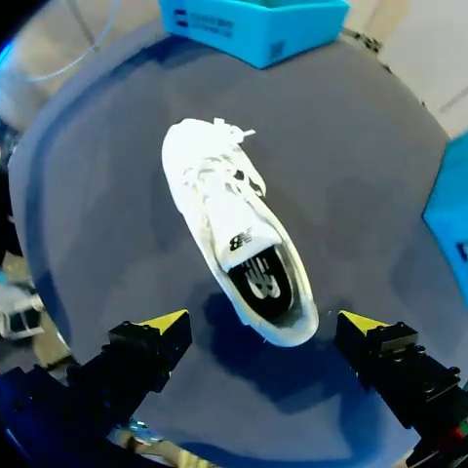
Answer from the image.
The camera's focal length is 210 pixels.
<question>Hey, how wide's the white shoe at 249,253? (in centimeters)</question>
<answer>approximately 7.0 centimeters</answer>
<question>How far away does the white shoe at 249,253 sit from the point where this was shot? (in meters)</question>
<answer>approximately 0.156 meters</answer>
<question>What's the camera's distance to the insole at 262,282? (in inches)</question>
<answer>approximately 8.6 inches</answer>
